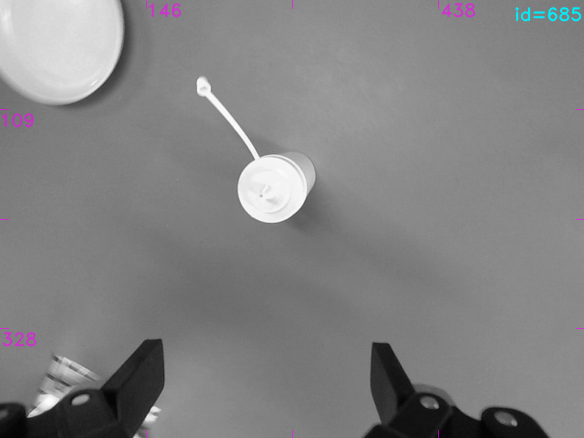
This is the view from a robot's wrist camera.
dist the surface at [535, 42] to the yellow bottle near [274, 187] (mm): 369
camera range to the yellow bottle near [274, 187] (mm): 313
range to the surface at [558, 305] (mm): 482
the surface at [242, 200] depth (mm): 327
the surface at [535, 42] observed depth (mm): 415
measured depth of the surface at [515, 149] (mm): 444
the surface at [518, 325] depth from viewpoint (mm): 495
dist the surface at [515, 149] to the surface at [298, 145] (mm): 277
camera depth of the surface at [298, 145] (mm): 473
